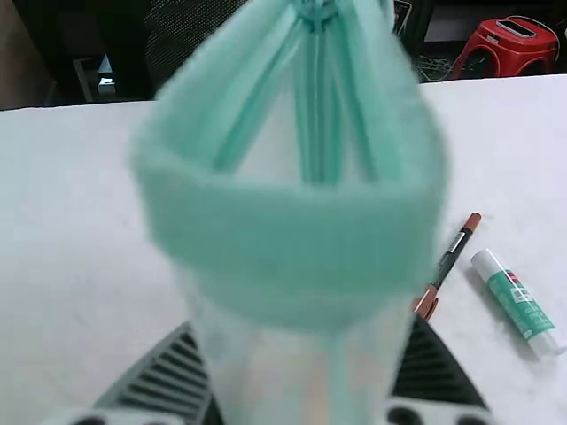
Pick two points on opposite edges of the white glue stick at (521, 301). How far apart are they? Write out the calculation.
Actual size ≈ 2.0 cm
Edge pixels: (505, 313), (530, 295)
Size in the image = √((530 - 505)² + (313 - 295)²) = 31 px
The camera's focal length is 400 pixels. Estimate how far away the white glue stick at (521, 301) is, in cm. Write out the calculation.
Depth = focal length × actual size / size in the image = 400 × 2.0 / 31 = 25.8 cm
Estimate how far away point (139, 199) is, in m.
0.339
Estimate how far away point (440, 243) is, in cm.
31.5
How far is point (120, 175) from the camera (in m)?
0.362
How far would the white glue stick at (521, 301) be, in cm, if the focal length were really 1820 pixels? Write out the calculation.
Depth = focal length × actual size / size in the image = 1820 × 2.0 / 31 = 117.4 cm
